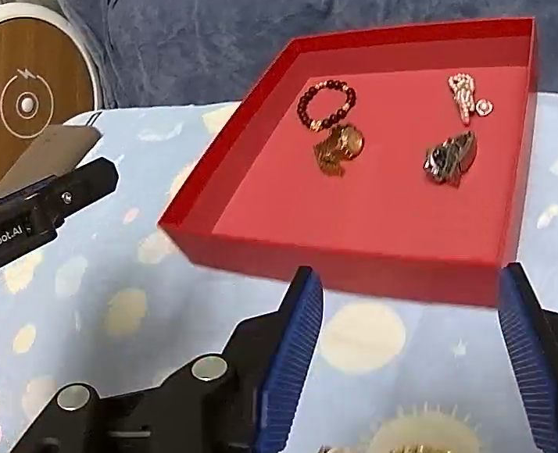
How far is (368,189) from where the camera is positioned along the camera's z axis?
0.35m

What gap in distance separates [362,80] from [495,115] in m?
0.14

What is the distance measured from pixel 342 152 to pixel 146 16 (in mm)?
912

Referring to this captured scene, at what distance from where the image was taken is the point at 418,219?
30.9 centimetres

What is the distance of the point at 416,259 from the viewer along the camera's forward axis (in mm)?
232

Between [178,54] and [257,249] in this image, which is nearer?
[257,249]

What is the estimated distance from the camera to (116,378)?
13.20 inches

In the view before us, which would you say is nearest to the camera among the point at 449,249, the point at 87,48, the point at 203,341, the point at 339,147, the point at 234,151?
the point at 449,249

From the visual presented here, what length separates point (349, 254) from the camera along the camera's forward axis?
254mm

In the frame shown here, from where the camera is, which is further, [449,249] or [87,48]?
[87,48]

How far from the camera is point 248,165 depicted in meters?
0.42

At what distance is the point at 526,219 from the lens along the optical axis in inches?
10.53

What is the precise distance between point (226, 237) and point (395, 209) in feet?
0.38

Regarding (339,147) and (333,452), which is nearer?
(333,452)

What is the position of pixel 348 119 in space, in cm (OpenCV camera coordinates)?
(6.0, -9.3, 41.0)

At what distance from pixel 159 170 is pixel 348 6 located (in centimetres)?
51.0

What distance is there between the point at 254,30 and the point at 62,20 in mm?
614

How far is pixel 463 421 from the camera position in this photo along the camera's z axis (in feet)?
0.71

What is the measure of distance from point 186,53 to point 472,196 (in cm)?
92.5

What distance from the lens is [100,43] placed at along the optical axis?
121.0cm

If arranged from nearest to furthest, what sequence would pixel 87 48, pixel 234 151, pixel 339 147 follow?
1. pixel 339 147
2. pixel 234 151
3. pixel 87 48

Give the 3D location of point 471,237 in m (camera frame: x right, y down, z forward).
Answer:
(0.118, 0.009, 0.280)

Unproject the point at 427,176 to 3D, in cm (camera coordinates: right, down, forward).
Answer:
(10.6, -3.5, 33.0)
